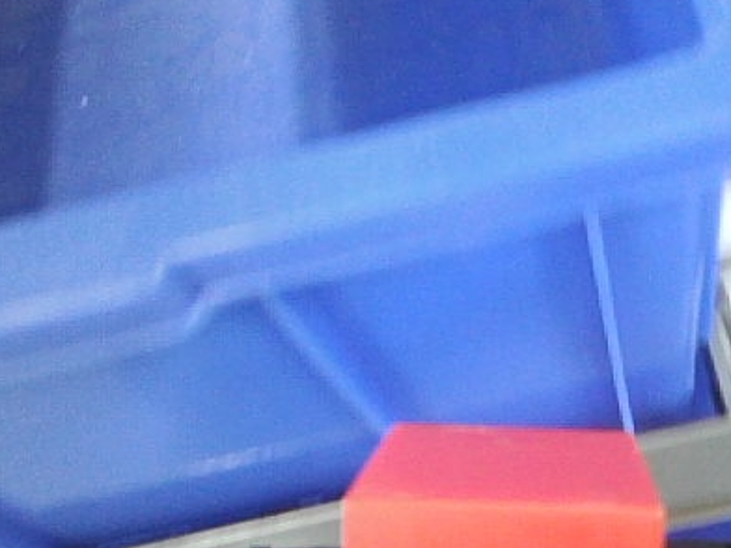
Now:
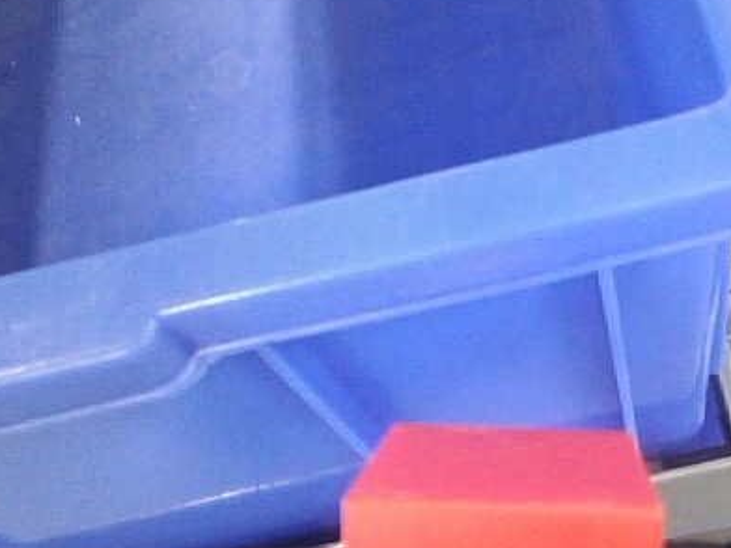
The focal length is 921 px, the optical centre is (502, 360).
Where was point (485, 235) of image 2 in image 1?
[477, 179]
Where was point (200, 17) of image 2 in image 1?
[203, 1]
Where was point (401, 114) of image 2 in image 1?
[401, 94]
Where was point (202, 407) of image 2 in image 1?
[207, 359]
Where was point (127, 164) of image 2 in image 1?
[132, 144]
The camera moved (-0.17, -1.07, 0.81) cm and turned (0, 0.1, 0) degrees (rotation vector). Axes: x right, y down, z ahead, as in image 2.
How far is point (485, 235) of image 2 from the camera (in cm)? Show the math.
In image 1: (477, 179)
Lens distortion: small
With the camera's turn undone = (477, 179) rotated by (0, -0.1, 0) degrees = (475, 179)
Parallax in y = 179 − 235 = -56 px
Pixels from centre = 179 − 360 = -181 px
Depth = (focal length × move down − pixels from centre × move ahead) ÷ parallax = (921 × (-1.07) − (-181) × 0.81) ÷ (-56) = (-985.47 − (-146.61)) ÷ (-56) = -838.86 ÷ (-56) = 15.0 cm
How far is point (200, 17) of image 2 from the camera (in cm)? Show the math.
In image 1: (203, 1)
Lens distortion: small
With the camera's turn undone = (203, 1) rotated by (0, -0.1, 0) degrees = (201, 1)
Parallax in y = 1 − 17 = -16 px
Pixels from centre = 1 − 360 = -359 px
Depth = (focal length × move down − pixels from centre × move ahead) ÷ parallax = (921 × (-1.07) − (-359) × 0.81) ÷ (-16) = (-985.47 − (-290.79)) ÷ (-16) = -694.68 ÷ (-16) = 43.4 cm
